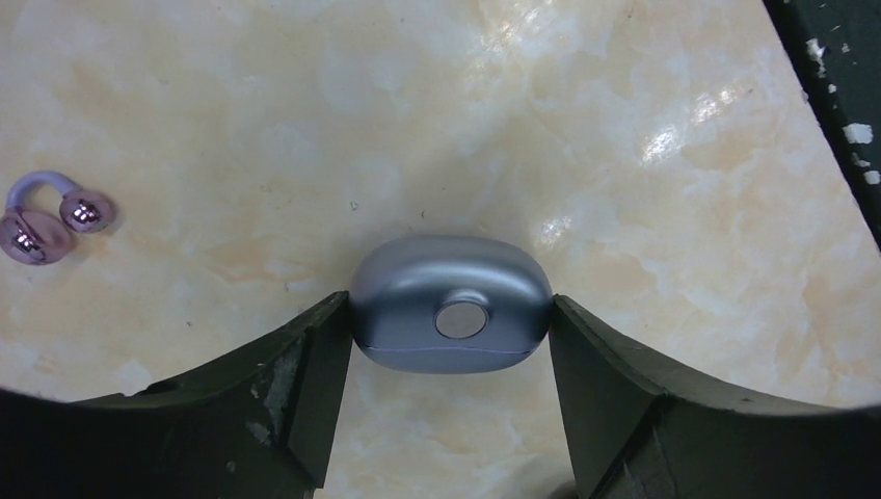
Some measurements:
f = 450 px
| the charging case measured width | 4.2 cm. |
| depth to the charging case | 12.5 cm. |
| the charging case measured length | 6.0 cm. |
